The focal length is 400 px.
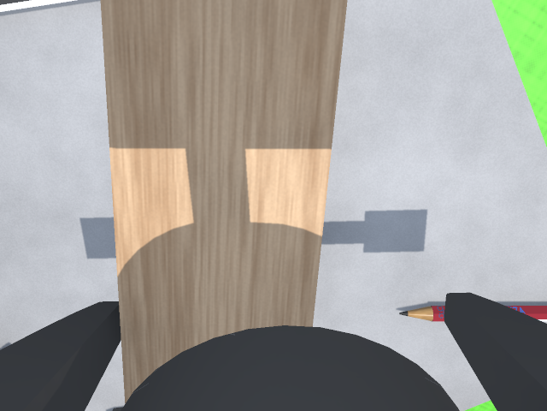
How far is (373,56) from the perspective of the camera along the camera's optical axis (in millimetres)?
165

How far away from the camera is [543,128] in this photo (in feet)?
0.569

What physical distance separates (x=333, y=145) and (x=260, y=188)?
0.083 meters

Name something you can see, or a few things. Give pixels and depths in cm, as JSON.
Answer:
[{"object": "block", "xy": [217, 165], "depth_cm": 10.1}]

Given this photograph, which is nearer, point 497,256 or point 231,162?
point 231,162

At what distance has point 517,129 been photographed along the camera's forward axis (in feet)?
0.567

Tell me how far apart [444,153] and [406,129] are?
20mm

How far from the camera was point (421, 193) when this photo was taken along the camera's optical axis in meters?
0.182

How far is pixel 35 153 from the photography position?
180 millimetres

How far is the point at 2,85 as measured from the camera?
0.563ft

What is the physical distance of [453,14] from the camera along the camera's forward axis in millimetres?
160

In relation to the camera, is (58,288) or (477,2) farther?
(58,288)

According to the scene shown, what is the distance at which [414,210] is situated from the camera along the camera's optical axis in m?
0.185

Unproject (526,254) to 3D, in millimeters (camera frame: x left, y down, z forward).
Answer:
(-119, 23, 190)

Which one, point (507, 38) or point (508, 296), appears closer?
point (507, 38)

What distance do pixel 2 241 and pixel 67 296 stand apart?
40mm

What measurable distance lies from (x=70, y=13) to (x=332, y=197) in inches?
5.26

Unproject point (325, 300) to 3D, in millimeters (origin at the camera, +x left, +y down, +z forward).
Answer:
(-26, 47, 200)
